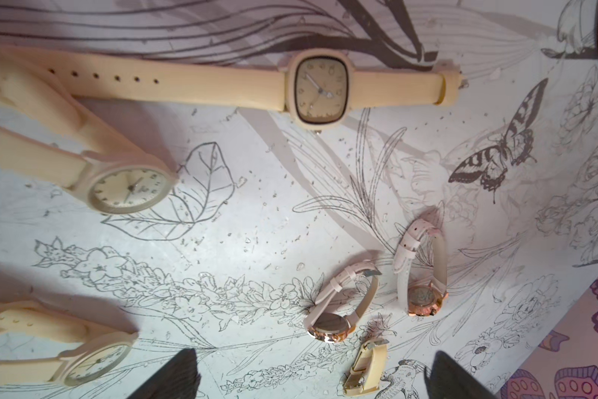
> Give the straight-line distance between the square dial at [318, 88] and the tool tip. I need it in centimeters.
The square dial at [318, 88] lies roughly 11.6 cm from the fingertips.
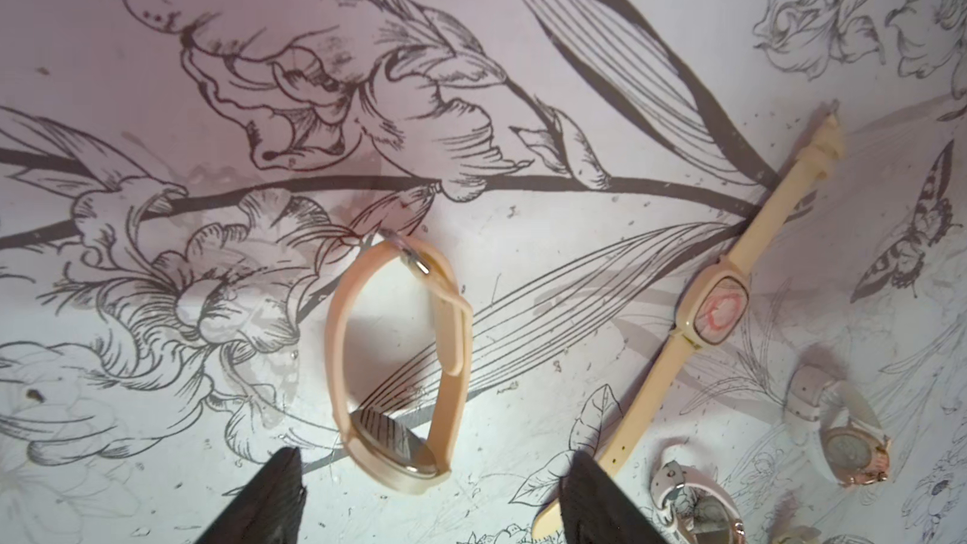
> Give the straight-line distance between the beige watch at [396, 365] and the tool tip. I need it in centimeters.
The beige watch at [396, 365] lies roughly 5.1 cm from the fingertips.
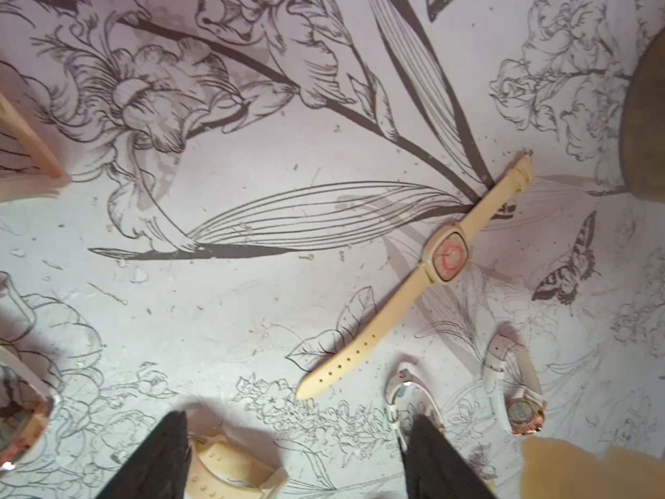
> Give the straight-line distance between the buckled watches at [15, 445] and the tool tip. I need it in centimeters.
The buckled watches at [15, 445] lies roughly 12.1 cm from the fingertips.
